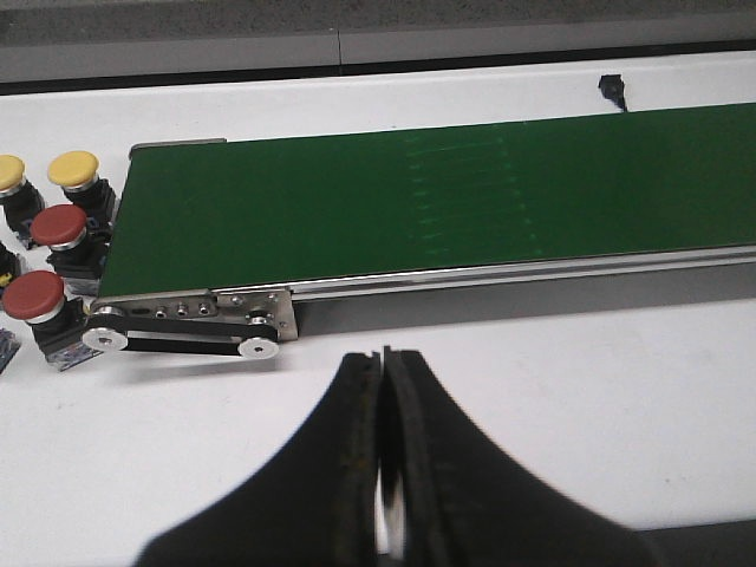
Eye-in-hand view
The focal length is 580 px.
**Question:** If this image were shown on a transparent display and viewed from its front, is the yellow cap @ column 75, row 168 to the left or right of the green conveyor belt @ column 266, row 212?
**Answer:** Left

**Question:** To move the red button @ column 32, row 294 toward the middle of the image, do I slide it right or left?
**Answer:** Right

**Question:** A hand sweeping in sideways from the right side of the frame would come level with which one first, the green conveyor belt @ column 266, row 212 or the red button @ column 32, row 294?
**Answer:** The green conveyor belt

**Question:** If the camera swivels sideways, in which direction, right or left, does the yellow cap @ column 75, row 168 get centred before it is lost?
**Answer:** Left

